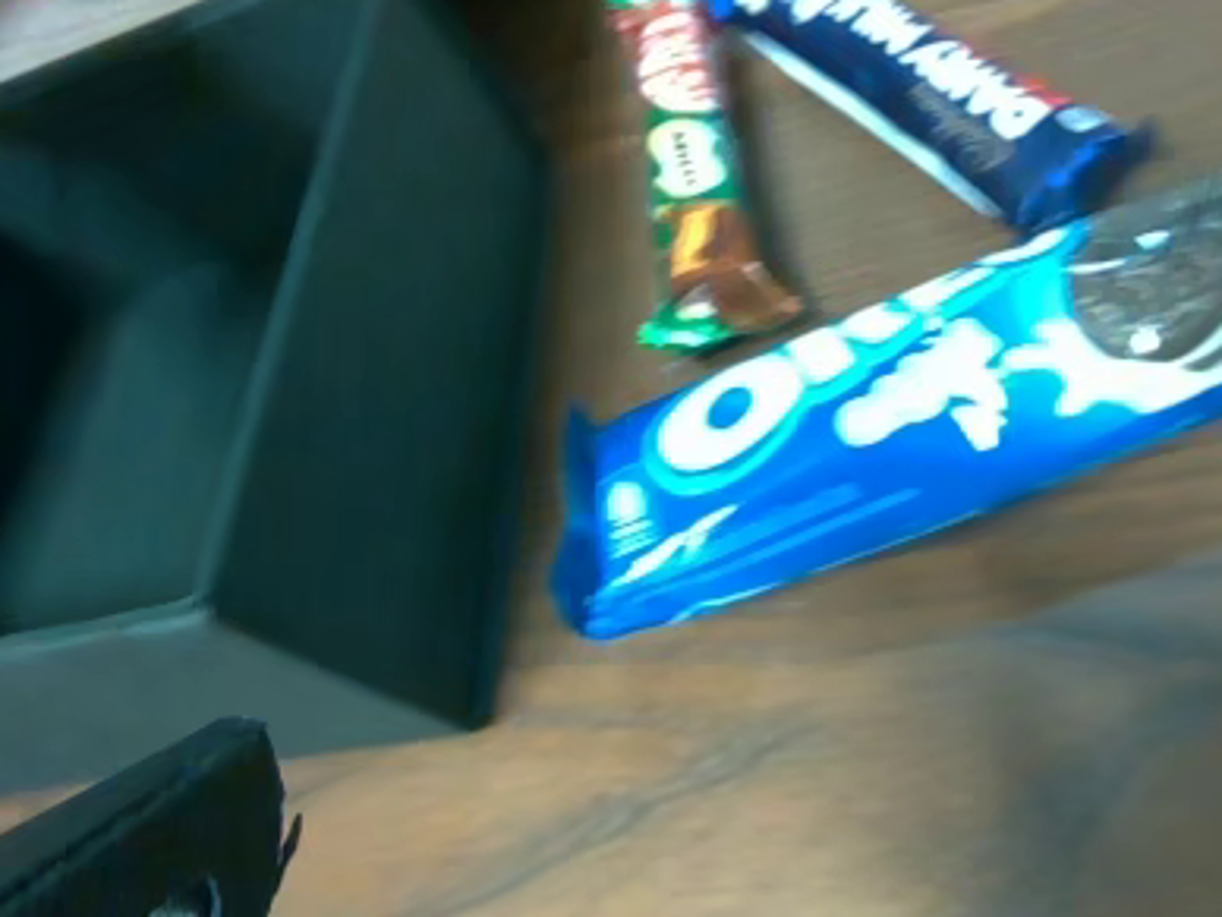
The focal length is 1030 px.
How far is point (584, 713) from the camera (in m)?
0.220
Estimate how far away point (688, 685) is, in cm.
21.5
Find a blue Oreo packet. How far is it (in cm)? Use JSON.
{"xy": [1110, 332], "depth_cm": 17.9}
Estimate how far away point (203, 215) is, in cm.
32.8
